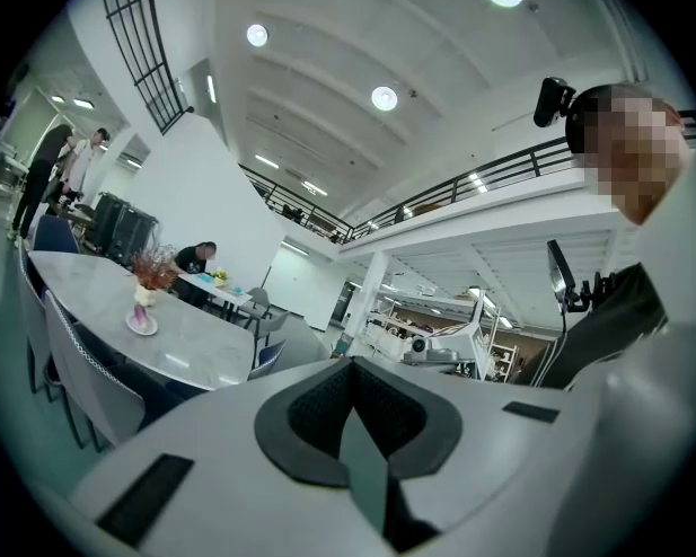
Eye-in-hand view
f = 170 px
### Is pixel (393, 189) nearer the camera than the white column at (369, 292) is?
No

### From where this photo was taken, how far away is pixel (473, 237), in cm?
169.8 centimetres

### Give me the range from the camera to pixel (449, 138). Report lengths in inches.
130.6 inches

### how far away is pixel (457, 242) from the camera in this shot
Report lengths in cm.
196.0 centimetres

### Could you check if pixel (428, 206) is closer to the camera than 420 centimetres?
Yes

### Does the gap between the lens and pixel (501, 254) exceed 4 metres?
No

